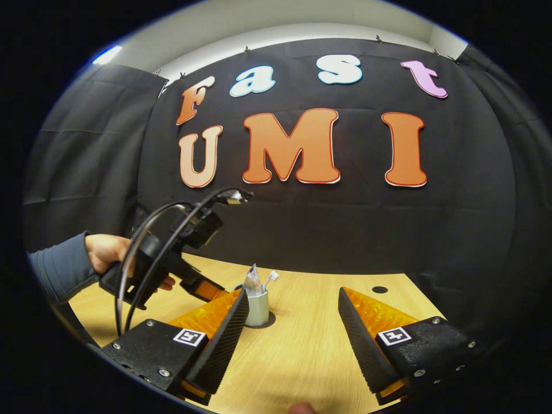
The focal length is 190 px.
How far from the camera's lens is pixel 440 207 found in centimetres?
41.3

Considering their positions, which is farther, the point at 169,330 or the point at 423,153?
the point at 423,153

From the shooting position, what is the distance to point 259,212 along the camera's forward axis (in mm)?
660

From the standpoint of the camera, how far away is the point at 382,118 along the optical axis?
449 millimetres

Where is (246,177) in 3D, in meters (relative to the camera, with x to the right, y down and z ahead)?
(-0.109, -0.123, 0.660)

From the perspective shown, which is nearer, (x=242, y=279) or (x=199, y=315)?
(x=199, y=315)

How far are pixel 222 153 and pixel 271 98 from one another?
0.317 m

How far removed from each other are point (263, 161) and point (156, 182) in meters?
0.629

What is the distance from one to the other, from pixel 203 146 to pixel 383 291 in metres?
0.912

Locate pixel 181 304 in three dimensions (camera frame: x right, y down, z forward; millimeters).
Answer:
(-257, 284, 371)

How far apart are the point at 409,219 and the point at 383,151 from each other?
258mm

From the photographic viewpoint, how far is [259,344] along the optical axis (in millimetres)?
251

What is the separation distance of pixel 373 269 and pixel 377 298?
6.87 inches

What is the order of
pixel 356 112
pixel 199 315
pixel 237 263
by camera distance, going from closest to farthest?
pixel 199 315 → pixel 356 112 → pixel 237 263

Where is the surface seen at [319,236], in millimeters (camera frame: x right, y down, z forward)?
(146, 112, 592)

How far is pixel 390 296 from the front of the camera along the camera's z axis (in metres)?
0.375

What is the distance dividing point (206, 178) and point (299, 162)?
0.407 m

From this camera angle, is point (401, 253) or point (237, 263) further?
point (237, 263)

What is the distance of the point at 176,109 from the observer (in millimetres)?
795

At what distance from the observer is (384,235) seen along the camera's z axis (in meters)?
0.509

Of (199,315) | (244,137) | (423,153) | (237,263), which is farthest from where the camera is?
(237,263)

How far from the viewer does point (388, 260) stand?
0.515 meters

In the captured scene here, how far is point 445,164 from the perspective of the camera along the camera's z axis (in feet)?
1.248
